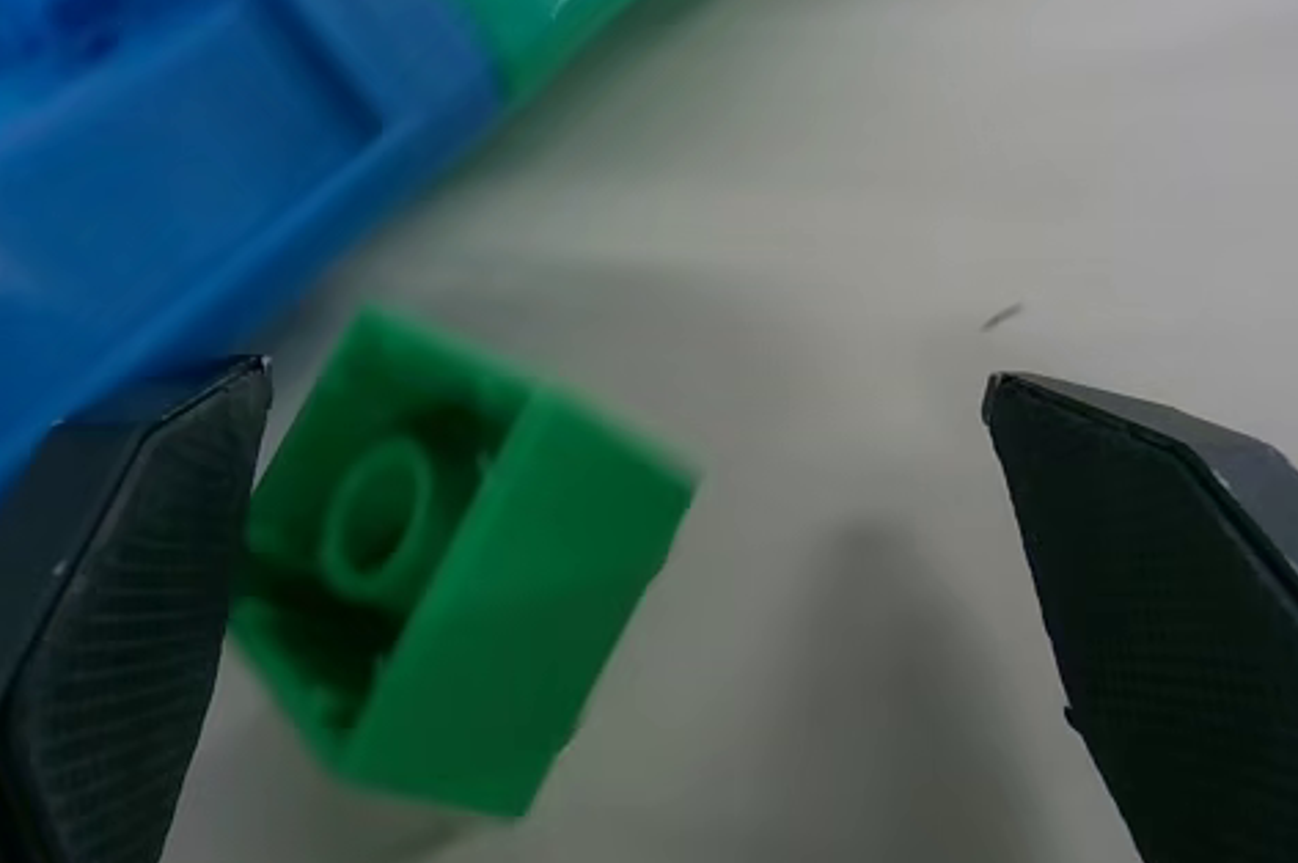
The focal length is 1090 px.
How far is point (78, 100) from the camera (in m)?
0.100
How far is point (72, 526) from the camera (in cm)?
6.6
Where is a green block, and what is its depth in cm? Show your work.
Pixel: (457, 531)
Opposite edges: (333, 767), (535, 382)
Size in the image = √((535 - 333)² + (767 - 382)²) = 435 px
Physical size ≈ 3.5 cm
Distance from the camera = focal length · physical size / size in the image = 1090 · 3.5 / 435 = 8.8 cm
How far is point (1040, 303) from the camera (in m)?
0.132
